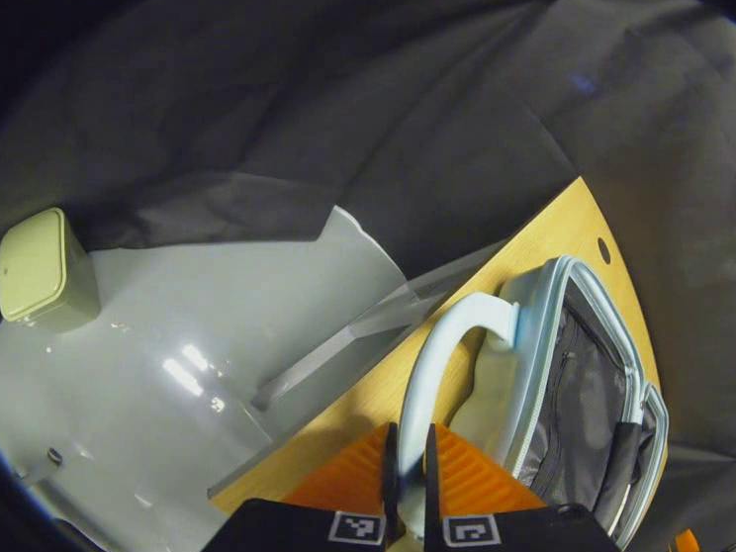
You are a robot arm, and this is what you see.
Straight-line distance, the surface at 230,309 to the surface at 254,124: 478 mm.
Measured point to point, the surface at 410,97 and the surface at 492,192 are 311 mm apart.
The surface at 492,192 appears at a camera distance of 666 mm.
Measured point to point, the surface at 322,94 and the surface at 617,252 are 670 mm apart.
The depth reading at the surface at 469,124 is 576 mm.
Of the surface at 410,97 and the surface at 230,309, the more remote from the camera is the surface at 230,309.
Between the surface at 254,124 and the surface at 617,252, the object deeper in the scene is the surface at 617,252.
